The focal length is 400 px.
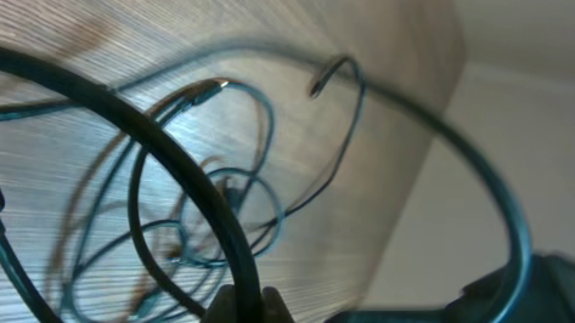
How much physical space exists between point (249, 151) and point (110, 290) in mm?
181

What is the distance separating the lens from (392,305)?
0.944 metres

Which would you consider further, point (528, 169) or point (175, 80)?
point (528, 169)

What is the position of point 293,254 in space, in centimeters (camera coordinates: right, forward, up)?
(0.7, 56.6, -13.3)

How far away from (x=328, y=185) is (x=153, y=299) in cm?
30.5

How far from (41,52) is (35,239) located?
12.0cm

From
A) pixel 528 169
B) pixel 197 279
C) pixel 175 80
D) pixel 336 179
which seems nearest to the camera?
pixel 175 80

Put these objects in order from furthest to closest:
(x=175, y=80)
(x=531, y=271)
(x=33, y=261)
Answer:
(x=175, y=80)
(x=33, y=261)
(x=531, y=271)

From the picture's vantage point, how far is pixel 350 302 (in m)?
0.892

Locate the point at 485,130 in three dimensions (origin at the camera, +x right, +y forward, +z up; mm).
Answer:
(444, 930, 69)

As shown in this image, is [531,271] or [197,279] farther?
[197,279]

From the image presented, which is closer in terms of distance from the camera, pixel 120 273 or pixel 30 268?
pixel 30 268

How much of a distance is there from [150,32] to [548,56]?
0.815 m

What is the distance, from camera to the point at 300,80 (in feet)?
1.404

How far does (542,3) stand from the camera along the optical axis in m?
0.658

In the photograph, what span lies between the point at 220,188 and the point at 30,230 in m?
0.174

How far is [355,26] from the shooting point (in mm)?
481

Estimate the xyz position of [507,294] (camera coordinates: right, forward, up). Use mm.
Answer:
(75, 141, -46)

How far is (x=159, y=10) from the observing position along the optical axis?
0.260 m

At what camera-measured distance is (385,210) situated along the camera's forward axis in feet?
2.792

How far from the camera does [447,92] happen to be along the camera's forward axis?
0.918m

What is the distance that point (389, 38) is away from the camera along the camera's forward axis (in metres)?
0.570

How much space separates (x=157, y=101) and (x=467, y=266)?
82.6 centimetres
